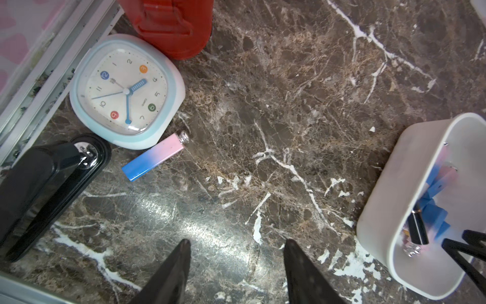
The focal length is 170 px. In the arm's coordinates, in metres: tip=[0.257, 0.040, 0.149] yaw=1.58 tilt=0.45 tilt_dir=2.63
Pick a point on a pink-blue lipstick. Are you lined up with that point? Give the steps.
Pink-blue lipstick: at (153, 157)
Where the gripper would land: (213, 183)
Error right in the image ≈ -0.069 m
Error up in the image ≈ 0.038 m
Image right, in the arm's axes = (cos(yaw), sin(yaw)) = (cos(1.58), sin(1.58)) = (-0.009, 1.000)
Image up, in the arm's axes = (-sin(yaw), cos(yaw)) = (-1.000, -0.009)
Move = error right × image right + error up × image up = -0.069 × (-0.009, 1.000) + 0.038 × (-1.000, -0.009) = (-0.037, -0.069) m
Goal = tip + move = (0.257, 0.040) + (-0.037, -0.069) = (0.220, -0.029) m
Length of the move = √((-0.037)² + (-0.069)²) = 0.078 m
Lined up (within 0.02 m)? 0.078 ≥ 0.02, so no
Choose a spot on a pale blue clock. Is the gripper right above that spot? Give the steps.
Pale blue clock: at (123, 91)
Where the gripper would land: (213, 183)
Error right in the image ≈ -0.090 m
Error up in the image ≈ 0.102 m
Image right, in the arm's axes = (cos(yaw), sin(yaw)) = (cos(1.58), sin(1.58)) = (-0.009, 1.000)
Image up, in the arm's axes = (-sin(yaw), cos(yaw)) = (-1.000, -0.009)
Move = error right × image right + error up × image up = -0.090 × (-0.009, 1.000) + 0.102 × (-1.000, -0.009) = (-0.101, -0.091) m
Goal = tip + move = (0.257, 0.040) + (-0.101, -0.091) = (0.156, -0.051) m
Length of the move = √((-0.101)² + (-0.091)²) = 0.136 m
Lined up (within 0.02 m)? 0.136 ≥ 0.02, so no
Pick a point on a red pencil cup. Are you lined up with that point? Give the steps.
Red pencil cup: at (171, 25)
Where the gripper would land: (213, 183)
Error right in the image ≈ -0.039 m
Error up in the image ≈ 0.142 m
Image right, in the arm's axes = (cos(yaw), sin(yaw)) = (cos(1.58), sin(1.58)) = (-0.009, 1.000)
Image up, in the arm's axes = (-sin(yaw), cos(yaw)) = (-1.000, -0.009)
Move = error right × image right + error up × image up = -0.039 × (-0.009, 1.000) + 0.142 × (-1.000, -0.009) = (-0.142, -0.040) m
Goal = tip + move = (0.257, 0.040) + (-0.142, -0.040) = (0.115, 0.000) m
Length of the move = √((-0.142)² + (-0.040)²) = 0.148 m
Lined up (within 0.02 m)? 0.148 ≥ 0.02, so no
